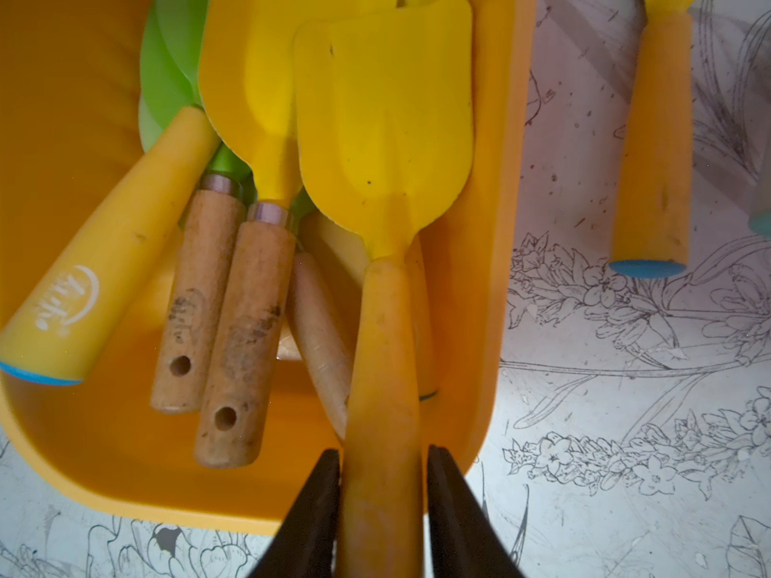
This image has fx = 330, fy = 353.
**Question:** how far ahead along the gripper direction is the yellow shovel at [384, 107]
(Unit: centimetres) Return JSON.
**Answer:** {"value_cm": 7.2}

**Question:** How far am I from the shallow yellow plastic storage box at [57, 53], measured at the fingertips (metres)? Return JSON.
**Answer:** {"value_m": 0.175}

